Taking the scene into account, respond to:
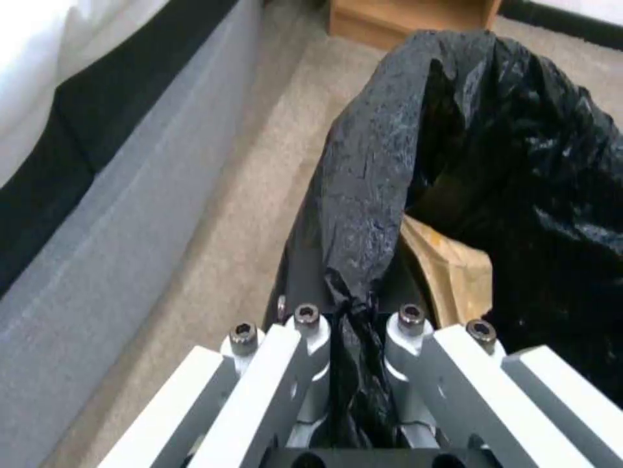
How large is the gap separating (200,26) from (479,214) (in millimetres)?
468

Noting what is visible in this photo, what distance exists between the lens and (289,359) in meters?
0.078

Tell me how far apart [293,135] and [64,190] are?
0.448m

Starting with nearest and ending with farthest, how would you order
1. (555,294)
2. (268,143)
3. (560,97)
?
(560,97) < (555,294) < (268,143)

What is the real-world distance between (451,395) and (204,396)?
5.8 cm

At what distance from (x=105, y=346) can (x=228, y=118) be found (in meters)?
0.363

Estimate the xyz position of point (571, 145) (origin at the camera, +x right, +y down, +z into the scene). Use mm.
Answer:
(139, -37, 170)

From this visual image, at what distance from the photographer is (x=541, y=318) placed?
21.8 cm

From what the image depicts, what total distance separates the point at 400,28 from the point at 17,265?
847 millimetres

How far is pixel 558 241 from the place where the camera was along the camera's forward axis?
193 mm

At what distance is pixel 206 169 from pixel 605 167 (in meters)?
0.535

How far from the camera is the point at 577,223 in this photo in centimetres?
18.5

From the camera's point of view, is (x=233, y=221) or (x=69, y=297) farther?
(x=233, y=221)

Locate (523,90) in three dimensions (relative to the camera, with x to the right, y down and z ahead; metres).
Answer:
(0.105, -0.055, 0.158)

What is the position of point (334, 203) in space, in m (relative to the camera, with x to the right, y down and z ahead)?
(0.007, -0.009, 0.109)

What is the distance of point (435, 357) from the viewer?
79 millimetres

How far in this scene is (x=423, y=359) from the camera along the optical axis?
0.276ft

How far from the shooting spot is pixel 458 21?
0.831 m

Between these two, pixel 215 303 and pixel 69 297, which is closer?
pixel 69 297

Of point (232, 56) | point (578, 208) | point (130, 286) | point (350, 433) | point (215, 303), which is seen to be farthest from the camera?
point (232, 56)

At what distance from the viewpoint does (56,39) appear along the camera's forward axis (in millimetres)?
227

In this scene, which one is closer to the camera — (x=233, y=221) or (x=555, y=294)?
(x=555, y=294)

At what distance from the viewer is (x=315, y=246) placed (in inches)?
4.43
